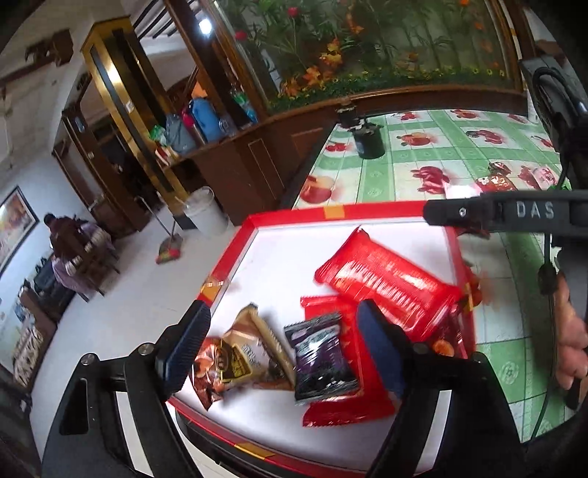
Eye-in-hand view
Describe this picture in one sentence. A black two-fingered gripper is held over a red-rimmed white tray of shiny packets, next to a table with a patterned cloth in a tilted view of a room.
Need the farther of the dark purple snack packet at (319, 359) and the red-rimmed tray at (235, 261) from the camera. The red-rimmed tray
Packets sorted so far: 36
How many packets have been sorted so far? So far, 36 packets have been sorted.
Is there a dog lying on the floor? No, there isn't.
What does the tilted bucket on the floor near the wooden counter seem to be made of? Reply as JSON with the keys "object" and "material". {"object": "bucket", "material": "plastic"}
